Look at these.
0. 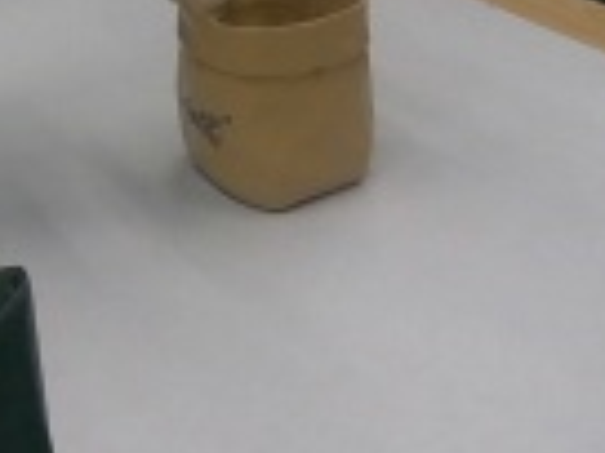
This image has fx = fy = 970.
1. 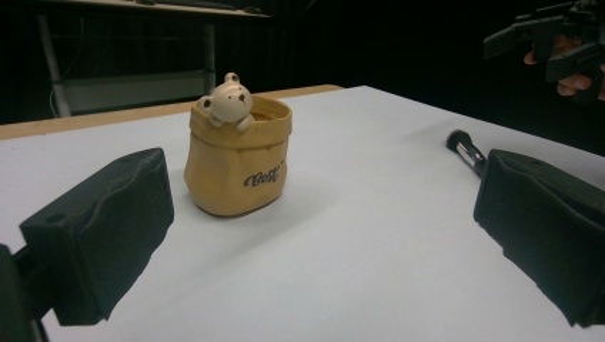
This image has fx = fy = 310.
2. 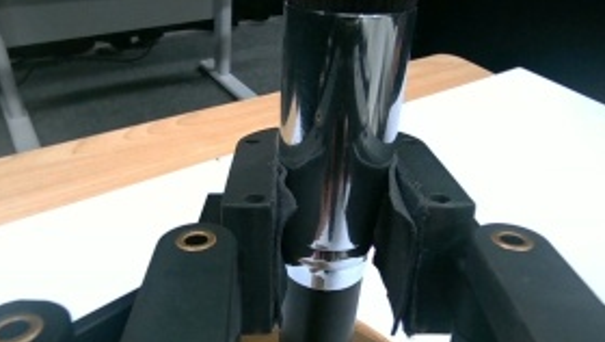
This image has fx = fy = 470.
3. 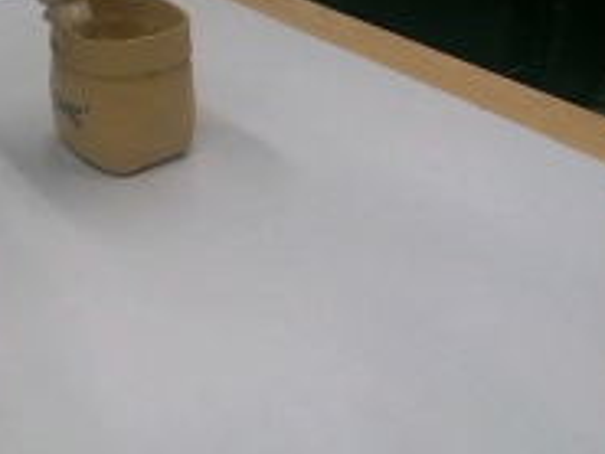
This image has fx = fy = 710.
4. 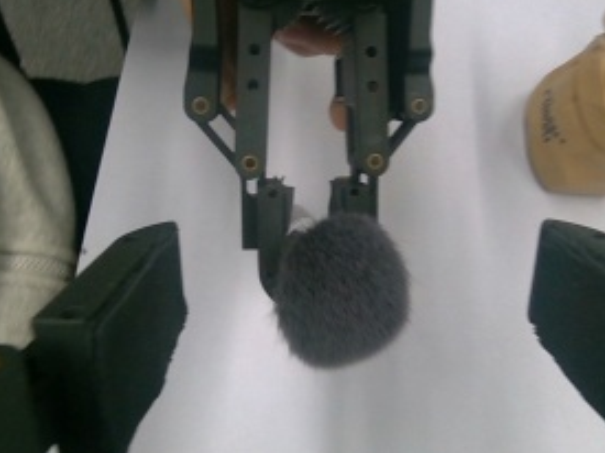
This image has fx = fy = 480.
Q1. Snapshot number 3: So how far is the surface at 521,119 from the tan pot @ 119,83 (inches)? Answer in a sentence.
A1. That's roughly 11 inches.

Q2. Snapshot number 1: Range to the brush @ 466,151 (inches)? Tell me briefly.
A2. Close to 15 inches.

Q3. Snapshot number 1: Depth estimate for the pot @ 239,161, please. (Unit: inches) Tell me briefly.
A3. Depth: 9 inches.

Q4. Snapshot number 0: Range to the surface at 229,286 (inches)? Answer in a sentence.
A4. The depth is 14 inches.

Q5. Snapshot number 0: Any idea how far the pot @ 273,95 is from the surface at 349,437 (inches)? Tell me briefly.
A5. Approximately 5 inches.

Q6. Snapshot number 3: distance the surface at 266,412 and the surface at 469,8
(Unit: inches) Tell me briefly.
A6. Just about 58 inches.

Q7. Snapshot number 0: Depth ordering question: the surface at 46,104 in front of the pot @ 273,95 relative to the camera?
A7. no

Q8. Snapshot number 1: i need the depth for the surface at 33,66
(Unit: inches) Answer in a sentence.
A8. The camera is 59 inches from the surface at 33,66.

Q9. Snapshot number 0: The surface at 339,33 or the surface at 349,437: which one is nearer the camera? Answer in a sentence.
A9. The closer one is the surface at 349,437.

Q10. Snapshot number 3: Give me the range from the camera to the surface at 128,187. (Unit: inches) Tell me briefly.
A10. Maybe 14 inches.

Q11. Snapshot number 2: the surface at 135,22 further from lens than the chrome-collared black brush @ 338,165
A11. yes

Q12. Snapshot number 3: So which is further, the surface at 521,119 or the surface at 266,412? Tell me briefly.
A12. Farther: the surface at 521,119

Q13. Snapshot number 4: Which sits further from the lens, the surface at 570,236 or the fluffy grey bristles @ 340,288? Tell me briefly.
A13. The fluffy grey bristles @ 340,288, by depth.

